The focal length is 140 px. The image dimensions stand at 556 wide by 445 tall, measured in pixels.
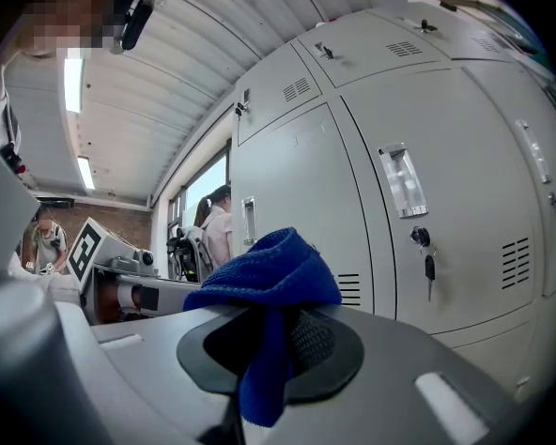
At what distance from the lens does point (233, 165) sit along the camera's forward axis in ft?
1.257

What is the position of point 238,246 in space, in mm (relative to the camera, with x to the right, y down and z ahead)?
(-96, 58, 332)

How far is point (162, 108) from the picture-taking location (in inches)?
47.06

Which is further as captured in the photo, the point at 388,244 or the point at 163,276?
the point at 163,276

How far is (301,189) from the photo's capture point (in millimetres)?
250

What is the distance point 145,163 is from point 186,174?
3.087 ft

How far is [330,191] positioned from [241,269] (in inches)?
7.34

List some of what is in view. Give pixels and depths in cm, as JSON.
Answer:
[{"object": "cloth", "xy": [268, 275], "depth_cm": 8.4}]

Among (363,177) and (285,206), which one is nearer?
(363,177)

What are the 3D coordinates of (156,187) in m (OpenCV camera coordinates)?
(-3.134, -0.918, 2.931)

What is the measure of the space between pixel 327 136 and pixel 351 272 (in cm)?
23.1

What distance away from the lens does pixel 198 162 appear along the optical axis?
2077 mm

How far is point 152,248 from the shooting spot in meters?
3.160

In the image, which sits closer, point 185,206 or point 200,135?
point 200,135

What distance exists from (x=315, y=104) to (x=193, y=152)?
7.259 ft

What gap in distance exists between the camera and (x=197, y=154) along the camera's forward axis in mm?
1874

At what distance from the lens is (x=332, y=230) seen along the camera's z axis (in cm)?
21.1

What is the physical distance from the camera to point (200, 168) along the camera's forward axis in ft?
7.350
